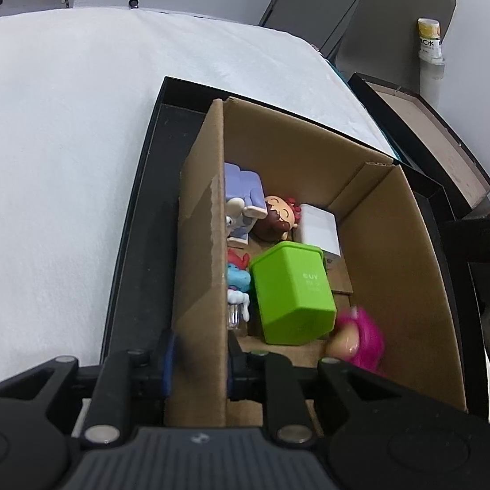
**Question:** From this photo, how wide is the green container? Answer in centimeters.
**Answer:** Roughly 4.8 centimetres.

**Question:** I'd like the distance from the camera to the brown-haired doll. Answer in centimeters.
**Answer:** Roughly 24.9 centimetres.

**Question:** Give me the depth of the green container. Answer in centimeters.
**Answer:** Roughly 18.9 centimetres.

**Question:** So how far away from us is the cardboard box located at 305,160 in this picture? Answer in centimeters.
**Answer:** Roughly 23.7 centimetres.

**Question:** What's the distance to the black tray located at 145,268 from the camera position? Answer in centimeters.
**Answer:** Roughly 23.6 centimetres.

